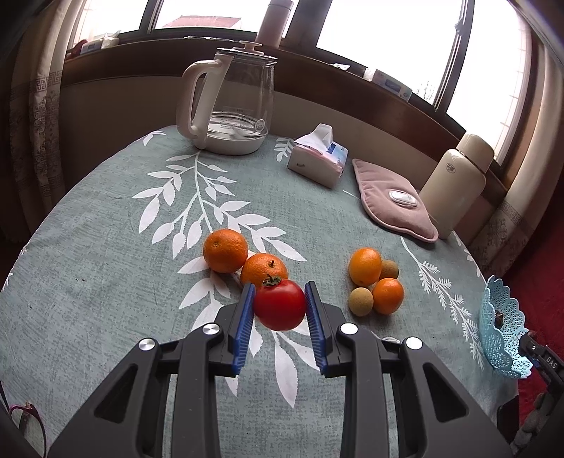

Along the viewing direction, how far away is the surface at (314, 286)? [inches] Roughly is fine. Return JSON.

{"result_in": 5}

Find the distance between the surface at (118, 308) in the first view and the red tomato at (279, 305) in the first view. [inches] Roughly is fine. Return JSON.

{"result_in": 5}

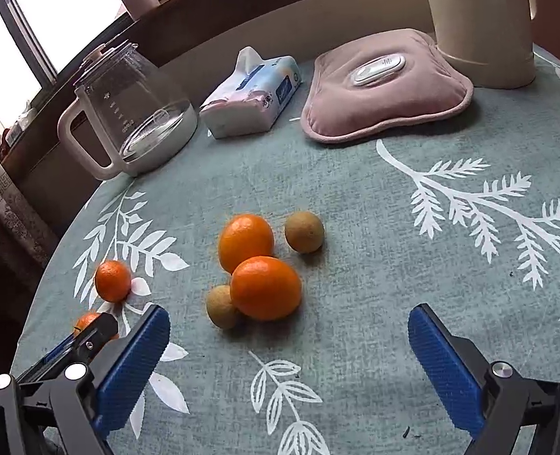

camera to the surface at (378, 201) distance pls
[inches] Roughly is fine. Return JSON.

{"result_in": 8}

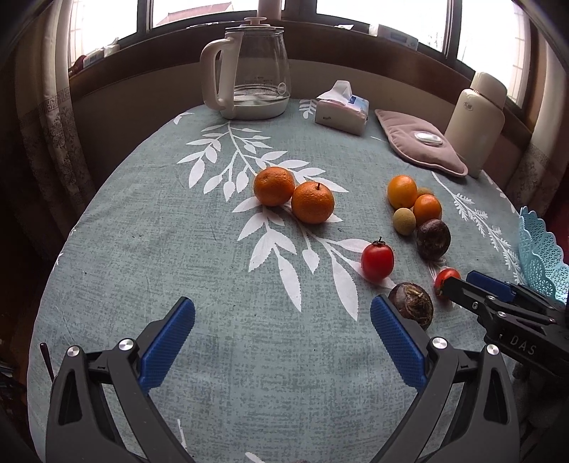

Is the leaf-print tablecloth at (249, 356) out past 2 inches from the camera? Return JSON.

{"result": true}

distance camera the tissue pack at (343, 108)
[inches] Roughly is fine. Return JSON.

{"result_in": 13}

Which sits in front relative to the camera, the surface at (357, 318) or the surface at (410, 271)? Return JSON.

{"result": "surface at (357, 318)"}

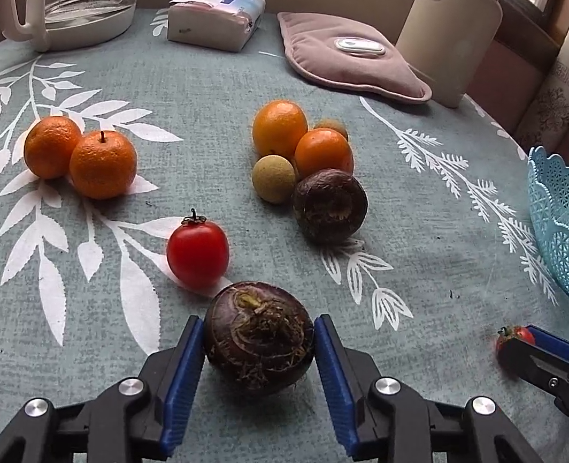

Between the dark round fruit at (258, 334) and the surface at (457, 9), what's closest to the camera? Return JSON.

{"result": "dark round fruit at (258, 334)"}

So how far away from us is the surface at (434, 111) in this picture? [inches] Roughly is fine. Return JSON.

{"result_in": 14}

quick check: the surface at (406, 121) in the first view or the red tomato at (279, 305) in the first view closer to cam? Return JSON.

{"result": "red tomato at (279, 305) in the first view"}

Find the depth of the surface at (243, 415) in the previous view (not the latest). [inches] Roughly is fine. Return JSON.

{"result_in": 4}

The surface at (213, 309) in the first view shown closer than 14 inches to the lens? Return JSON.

{"result": true}

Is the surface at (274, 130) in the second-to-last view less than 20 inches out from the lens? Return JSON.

{"result": true}

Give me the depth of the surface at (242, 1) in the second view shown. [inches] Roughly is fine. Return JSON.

{"result_in": 16}

